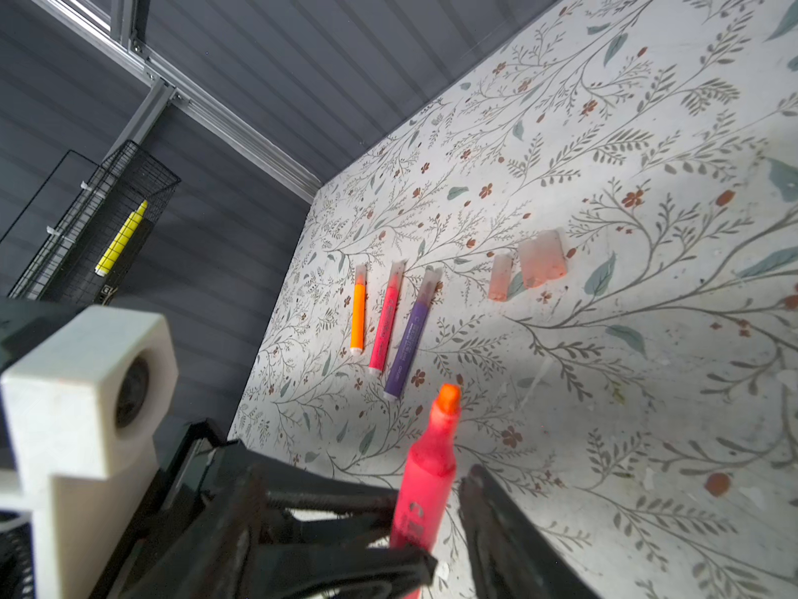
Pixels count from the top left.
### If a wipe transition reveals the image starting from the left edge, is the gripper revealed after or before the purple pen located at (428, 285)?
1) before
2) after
1

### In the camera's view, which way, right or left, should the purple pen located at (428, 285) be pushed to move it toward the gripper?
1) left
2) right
1

